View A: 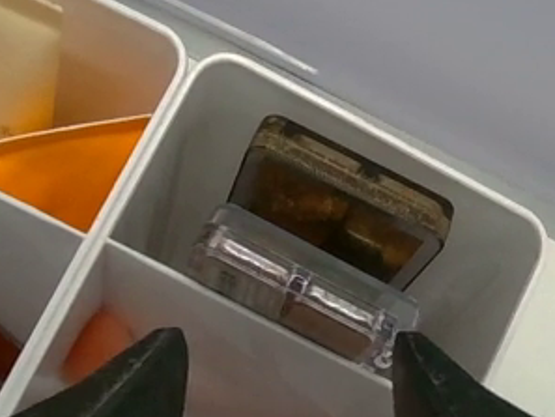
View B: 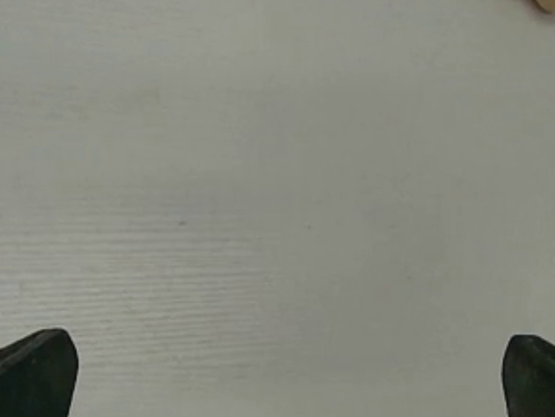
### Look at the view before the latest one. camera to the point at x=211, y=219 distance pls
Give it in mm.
158

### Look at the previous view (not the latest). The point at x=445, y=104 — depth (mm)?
370

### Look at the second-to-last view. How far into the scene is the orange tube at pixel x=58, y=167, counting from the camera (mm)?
179

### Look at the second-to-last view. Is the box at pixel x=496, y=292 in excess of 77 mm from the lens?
yes

